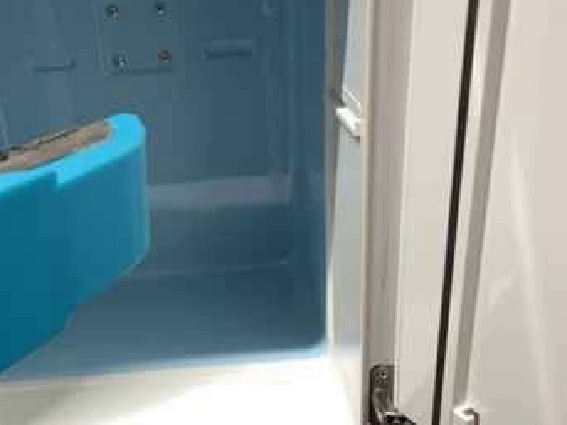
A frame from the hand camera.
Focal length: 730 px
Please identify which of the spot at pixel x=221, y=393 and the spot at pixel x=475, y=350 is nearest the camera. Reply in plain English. Weighing the spot at pixel x=221, y=393 against the spot at pixel x=475, y=350 for camera distance, the nearer is the spot at pixel x=475, y=350.
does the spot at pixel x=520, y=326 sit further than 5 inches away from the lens yes
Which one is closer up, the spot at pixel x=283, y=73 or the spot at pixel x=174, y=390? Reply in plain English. Looking at the spot at pixel x=283, y=73 and the spot at pixel x=174, y=390, what sits nearer the lens is the spot at pixel x=174, y=390.
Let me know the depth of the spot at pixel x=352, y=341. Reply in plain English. Along the camera's viewing axis, the spot at pixel x=352, y=341 is 14.1 inches out.
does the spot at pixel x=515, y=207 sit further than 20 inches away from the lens no
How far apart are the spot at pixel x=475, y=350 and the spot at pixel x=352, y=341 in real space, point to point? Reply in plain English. The estimated distance from the spot at pixel x=352, y=341 to the spot at pixel x=475, y=350 is 3.2 inches.
